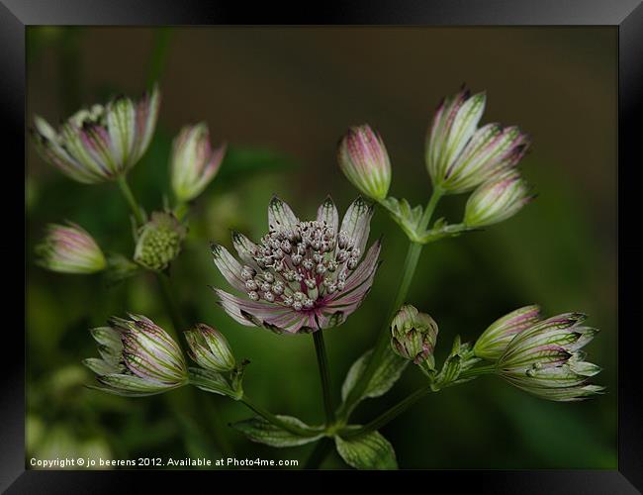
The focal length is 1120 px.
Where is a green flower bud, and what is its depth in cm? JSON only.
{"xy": [551, 359], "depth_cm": 20.9}
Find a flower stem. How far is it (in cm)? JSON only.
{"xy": [393, 309], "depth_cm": 21.9}
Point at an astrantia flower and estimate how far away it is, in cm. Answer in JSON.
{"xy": [300, 268], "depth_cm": 22.5}
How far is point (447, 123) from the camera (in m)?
0.230
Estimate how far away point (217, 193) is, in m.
0.317
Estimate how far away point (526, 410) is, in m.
0.318
